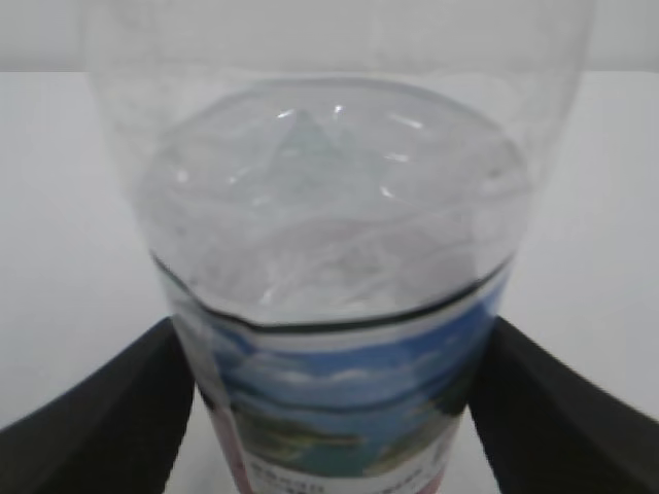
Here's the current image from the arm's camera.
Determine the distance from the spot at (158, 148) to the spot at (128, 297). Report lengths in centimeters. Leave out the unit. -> 11.3
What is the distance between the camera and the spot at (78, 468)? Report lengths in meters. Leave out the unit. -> 0.068
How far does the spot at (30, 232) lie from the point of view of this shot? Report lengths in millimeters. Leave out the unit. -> 251
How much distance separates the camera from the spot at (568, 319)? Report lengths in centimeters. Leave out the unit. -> 21.1
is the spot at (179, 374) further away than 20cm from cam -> no
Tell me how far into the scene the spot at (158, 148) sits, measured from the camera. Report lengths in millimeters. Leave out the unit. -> 302
